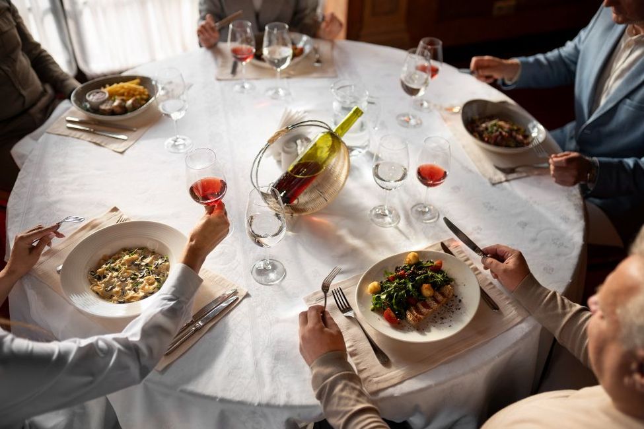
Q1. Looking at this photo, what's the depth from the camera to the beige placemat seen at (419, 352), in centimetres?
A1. 142 centimetres

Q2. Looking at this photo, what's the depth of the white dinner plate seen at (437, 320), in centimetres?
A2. 147 centimetres

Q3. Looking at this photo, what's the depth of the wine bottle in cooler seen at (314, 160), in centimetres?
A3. 169 centimetres

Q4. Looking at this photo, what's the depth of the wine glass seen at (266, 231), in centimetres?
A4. 153 centimetres

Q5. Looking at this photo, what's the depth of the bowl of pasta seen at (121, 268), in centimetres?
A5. 155 centimetres

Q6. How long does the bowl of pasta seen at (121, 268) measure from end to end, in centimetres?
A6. 28 centimetres

